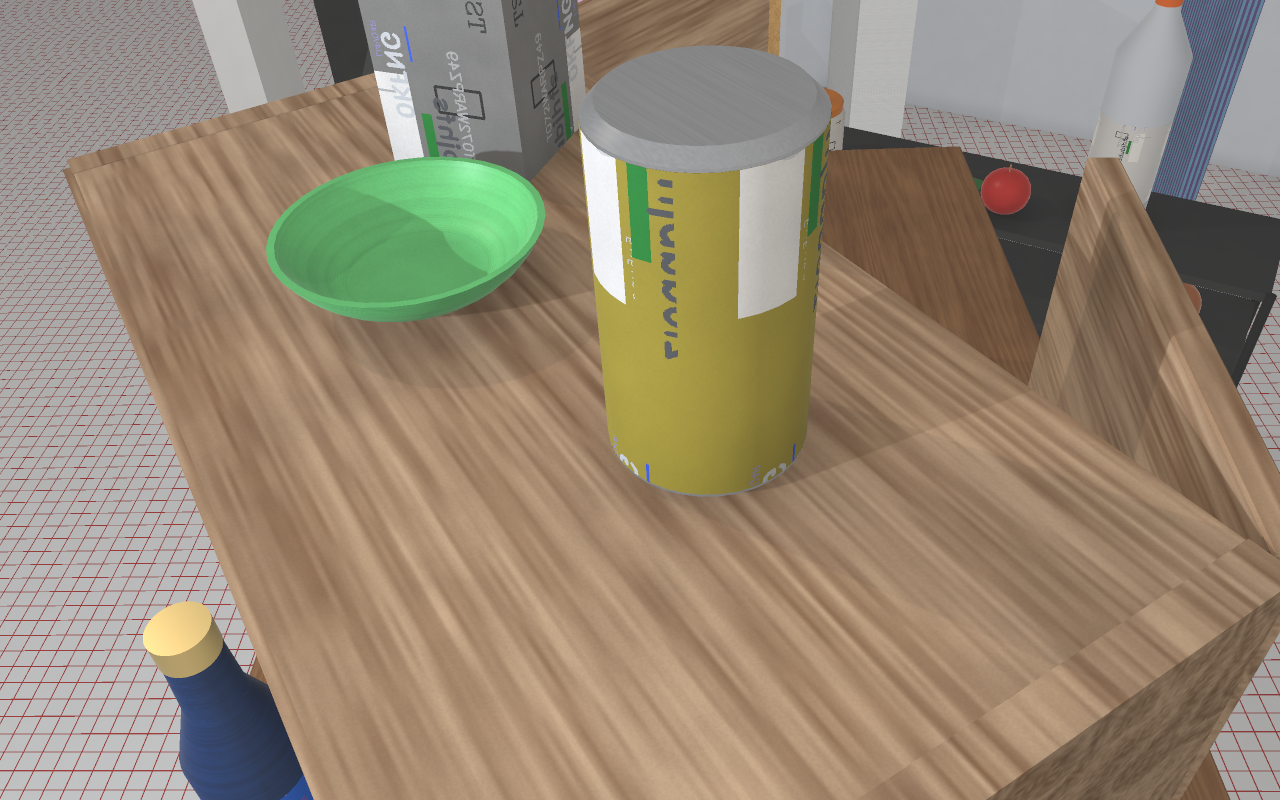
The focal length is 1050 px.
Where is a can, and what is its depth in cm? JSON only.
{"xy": [706, 260], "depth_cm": 26.6}
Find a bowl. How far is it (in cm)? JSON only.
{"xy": [407, 238], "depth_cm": 44.5}
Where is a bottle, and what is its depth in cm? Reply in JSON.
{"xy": [222, 713], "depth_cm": 49.6}
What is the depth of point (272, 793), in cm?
52.7
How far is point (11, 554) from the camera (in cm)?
199.0
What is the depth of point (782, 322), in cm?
28.8
